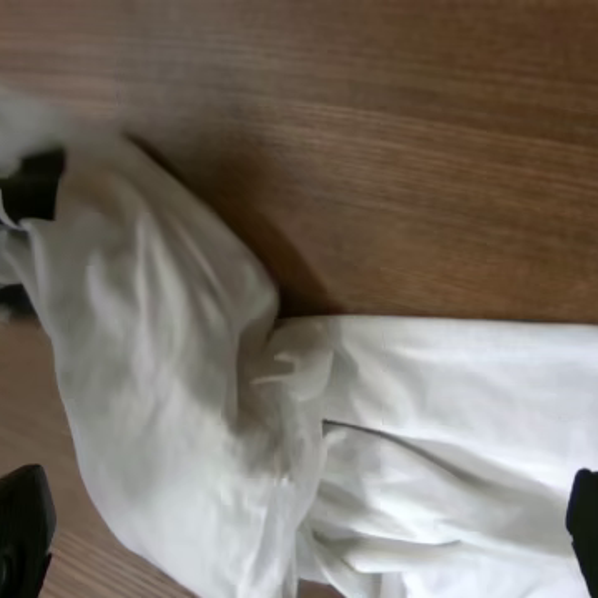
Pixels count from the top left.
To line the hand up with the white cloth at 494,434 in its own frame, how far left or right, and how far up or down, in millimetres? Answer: right: 75 millimetres, down: 83 millimetres
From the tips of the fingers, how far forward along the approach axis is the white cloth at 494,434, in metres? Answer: 0.120 metres
